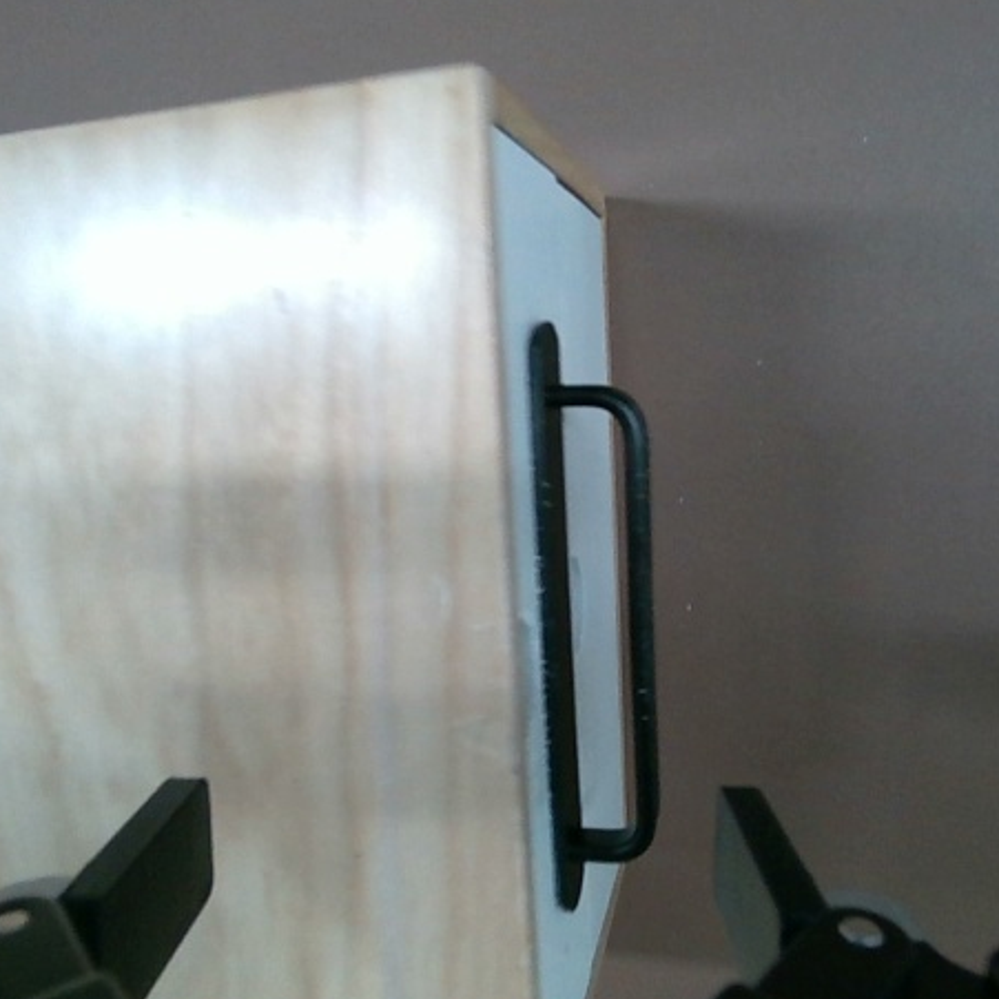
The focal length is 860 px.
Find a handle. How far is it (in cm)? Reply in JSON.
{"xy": [583, 845], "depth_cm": 29.0}
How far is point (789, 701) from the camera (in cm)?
43.7
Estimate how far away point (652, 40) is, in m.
0.40
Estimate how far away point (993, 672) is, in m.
0.41
